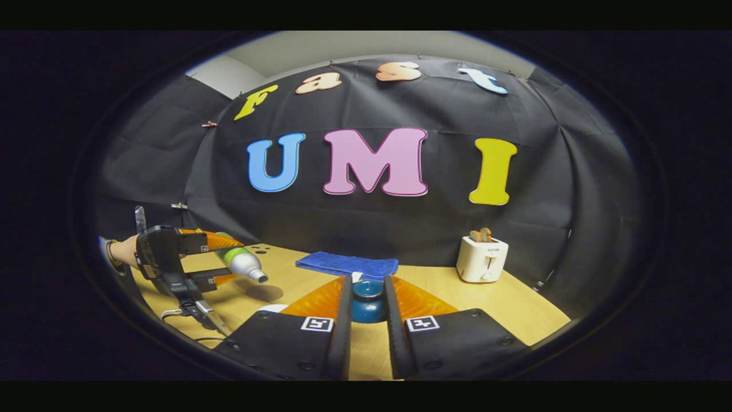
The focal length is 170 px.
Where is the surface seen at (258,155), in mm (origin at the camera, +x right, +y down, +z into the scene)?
(-493, -335, 616)

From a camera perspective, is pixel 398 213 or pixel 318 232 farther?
pixel 318 232

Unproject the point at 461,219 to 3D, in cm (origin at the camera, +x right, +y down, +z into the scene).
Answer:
(31.8, -0.2, 51.5)

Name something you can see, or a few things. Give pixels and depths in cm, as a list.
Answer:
- round blue teacup lid [366, 300]: 11.8 cm

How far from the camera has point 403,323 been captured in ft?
0.237

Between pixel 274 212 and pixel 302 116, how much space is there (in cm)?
49.0

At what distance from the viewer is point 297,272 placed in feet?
1.727

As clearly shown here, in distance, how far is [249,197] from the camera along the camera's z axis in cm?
69.1

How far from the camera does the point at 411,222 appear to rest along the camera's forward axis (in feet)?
1.860

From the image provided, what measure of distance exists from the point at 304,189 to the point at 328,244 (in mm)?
263

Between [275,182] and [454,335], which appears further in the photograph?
[275,182]

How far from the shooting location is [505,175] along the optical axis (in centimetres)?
42.2

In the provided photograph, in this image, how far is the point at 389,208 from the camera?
1.884 ft

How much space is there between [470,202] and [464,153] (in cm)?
18.4

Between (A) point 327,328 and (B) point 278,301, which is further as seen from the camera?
(B) point 278,301

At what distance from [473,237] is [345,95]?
74.3 cm

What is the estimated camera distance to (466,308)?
290 millimetres

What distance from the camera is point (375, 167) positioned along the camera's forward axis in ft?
1.786
